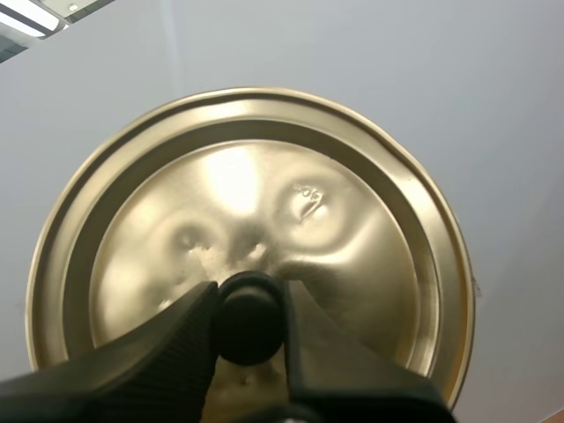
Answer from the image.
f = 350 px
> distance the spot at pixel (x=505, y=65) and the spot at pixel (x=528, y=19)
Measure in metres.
About 0.055 metres, straight-line.
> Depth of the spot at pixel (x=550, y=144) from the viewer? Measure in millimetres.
It's roughly 424 millimetres from the lens.
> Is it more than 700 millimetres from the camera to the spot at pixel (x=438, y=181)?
No
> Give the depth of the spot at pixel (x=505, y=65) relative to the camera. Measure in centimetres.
40.2 centimetres.
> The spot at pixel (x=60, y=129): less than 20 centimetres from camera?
No
